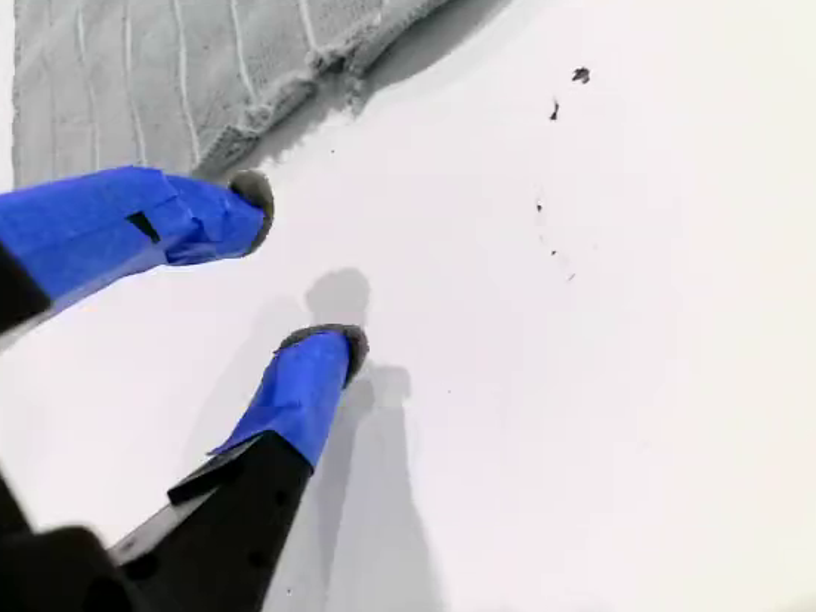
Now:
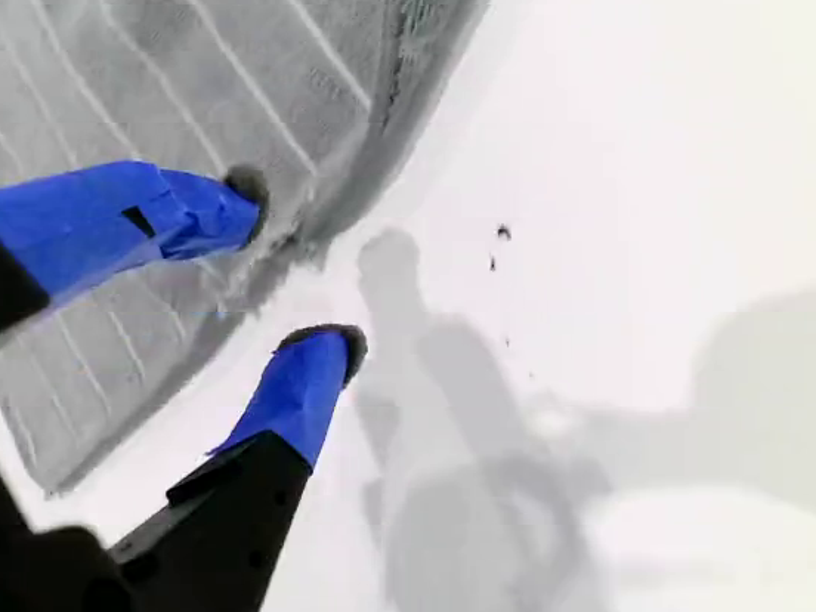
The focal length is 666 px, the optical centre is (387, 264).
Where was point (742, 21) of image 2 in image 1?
out of view
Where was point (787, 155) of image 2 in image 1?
out of view
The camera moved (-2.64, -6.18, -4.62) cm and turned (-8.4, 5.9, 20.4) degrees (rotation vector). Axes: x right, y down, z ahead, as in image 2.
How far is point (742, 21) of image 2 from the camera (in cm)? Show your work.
Match in image 1: out of view, so can't triangulate
Depth by eye ≈ 13.1 cm
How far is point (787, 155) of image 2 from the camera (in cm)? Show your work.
Match in image 1: out of view, so can't triangulate
Depth by eye ≈ 12.9 cm
